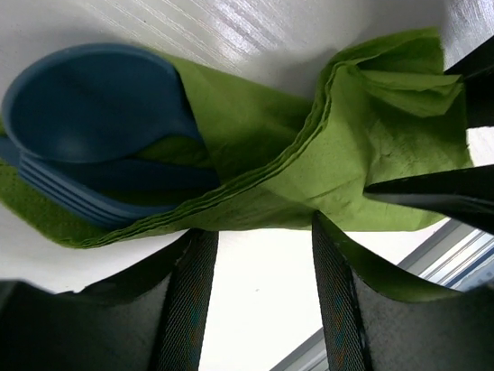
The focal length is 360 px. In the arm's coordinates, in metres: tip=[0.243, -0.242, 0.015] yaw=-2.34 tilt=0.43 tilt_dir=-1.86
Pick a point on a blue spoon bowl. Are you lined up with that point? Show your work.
Blue spoon bowl: pixel (89, 104)
Going straight down, the gripper lands at: (259, 215)
Offset right in the picture ≈ -0.048 m
Offset up in the picture ≈ 0.064 m
Picture right, in the arm's axes = (cos(yaw), sin(yaw)) = (cos(-2.34), sin(-2.34)) = (-0.696, -0.718)
Picture up, in the arm's axes = (-sin(yaw), cos(yaw)) = (0.718, -0.696)
Move = offset right * picture right + offset up * picture up = -0.048 * (-0.696, -0.718) + 0.064 * (0.718, -0.696) = (0.079, -0.010) m
Target = tip + move = (0.243, -0.242) + (0.079, -0.010) = (0.322, -0.252) m
Distance to move = sqrt(0.079^2 + (-0.010)^2) = 0.080 m
Lined up (within 0.02 m)? 0.080 >= 0.02, so no
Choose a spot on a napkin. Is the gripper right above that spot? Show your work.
Napkin: pixel (384, 117)
Going straight down, the gripper lands at: (259, 215)
Offset right in the picture ≈ 0.045 m
Offset up in the picture ≈ 0.042 m
Picture right, in the arm's axes = (cos(yaw), sin(yaw)) = (cos(-2.34), sin(-2.34)) = (-0.696, -0.718)
Picture up, in the arm's axes = (-sin(yaw), cos(yaw)) = (0.718, -0.696)
Move = offset right * picture right + offset up * picture up = 0.045 * (-0.696, -0.718) + 0.042 * (0.718, -0.696) = (-0.001, -0.062) m
Target = tip + move = (0.243, -0.242) + (-0.001, -0.062) = (0.242, -0.304) m
Distance to move = sqrt((-0.001)^2 + (-0.062)^2) = 0.062 m
Lined up (within 0.02 m)? 0.062 >= 0.02, so no
